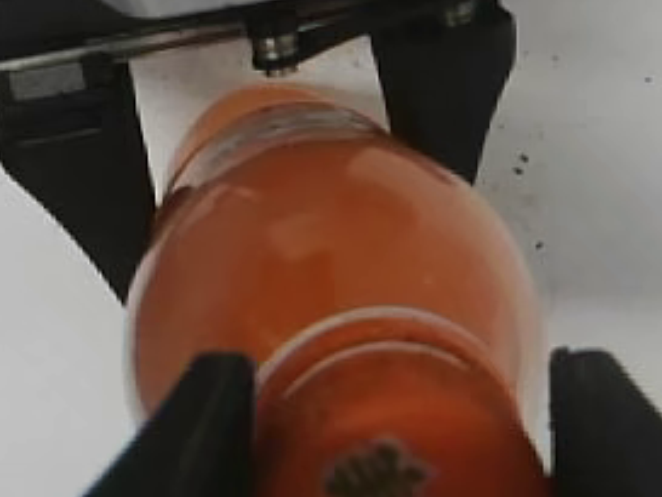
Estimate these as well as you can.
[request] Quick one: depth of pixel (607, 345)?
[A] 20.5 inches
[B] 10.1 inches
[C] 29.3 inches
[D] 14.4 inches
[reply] D
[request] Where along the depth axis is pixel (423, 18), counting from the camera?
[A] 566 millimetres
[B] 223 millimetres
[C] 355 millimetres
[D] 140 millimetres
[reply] B
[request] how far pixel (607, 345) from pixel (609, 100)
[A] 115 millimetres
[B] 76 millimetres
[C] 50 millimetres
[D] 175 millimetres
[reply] B
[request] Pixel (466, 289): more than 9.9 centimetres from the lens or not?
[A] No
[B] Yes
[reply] B
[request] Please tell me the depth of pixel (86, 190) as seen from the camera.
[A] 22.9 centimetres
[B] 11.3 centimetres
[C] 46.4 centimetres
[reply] A
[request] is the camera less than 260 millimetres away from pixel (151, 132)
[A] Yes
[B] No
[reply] B
